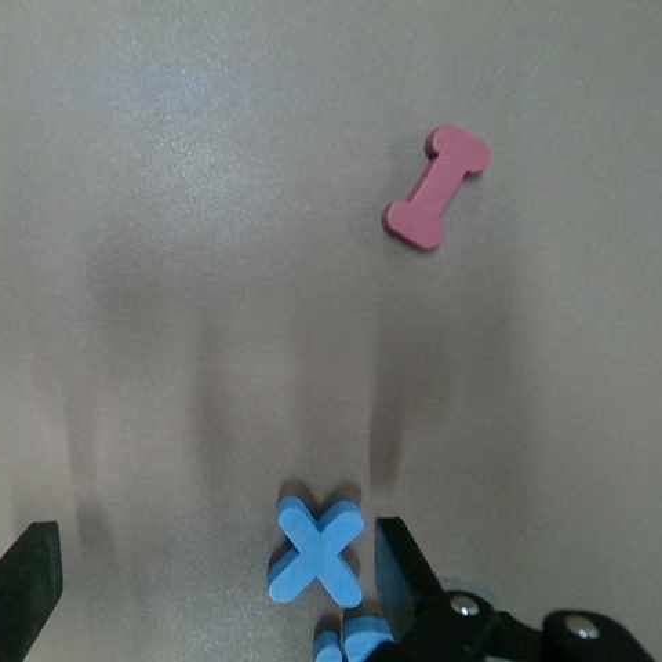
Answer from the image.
Question: How far sideways, vertically and forward or back is the pink letter at (x=436, y=186) from the tool tip? [centimeters] Count right and up and forward as positive.
Answer: +6.0, +10.1, -0.8

